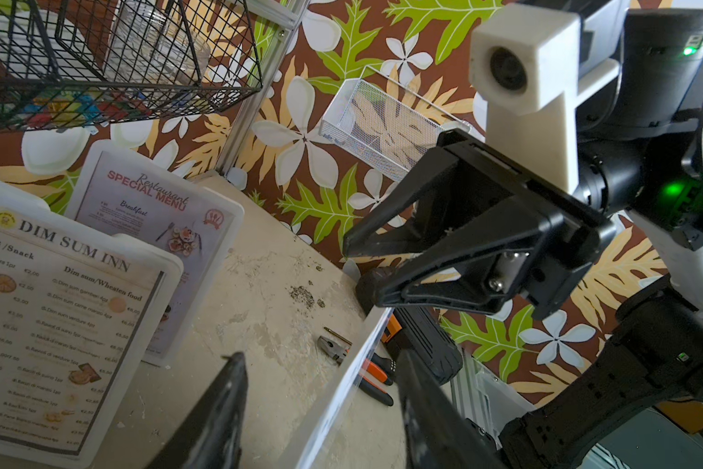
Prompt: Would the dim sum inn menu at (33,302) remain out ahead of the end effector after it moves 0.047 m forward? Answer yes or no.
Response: Yes.

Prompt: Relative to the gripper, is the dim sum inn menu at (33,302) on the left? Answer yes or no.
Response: Yes.

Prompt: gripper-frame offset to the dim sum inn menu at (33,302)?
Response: Left 0.230 m; down 0.091 m; forward 0.116 m.

